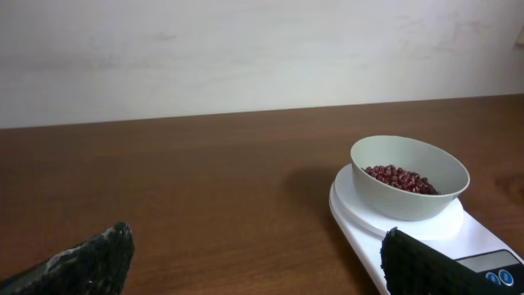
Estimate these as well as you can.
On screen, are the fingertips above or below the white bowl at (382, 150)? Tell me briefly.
The fingertips appear below the white bowl at (382, 150) in the camera image.
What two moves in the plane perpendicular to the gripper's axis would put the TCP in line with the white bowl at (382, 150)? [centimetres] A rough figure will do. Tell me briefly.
It's 16 centimetres to the right and 8 centimetres down.
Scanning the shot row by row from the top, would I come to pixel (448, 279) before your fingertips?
No.
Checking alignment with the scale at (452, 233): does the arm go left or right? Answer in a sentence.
To center on the scale at (452, 233), the arm must translate right.
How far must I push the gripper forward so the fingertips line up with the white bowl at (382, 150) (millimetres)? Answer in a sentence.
The forward distance from the fingertips along the gripper's axis to the white bowl at (382, 150) is 241 millimetres.
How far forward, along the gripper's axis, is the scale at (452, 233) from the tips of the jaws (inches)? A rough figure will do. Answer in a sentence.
Counting only the direction the gripper points, the scale at (452, 233) is ahead of the jaw tips by 5 inches.
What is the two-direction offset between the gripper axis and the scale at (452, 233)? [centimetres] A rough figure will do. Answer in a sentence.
The gripper should go 19 centimetres to the right and 12 centimetres down.
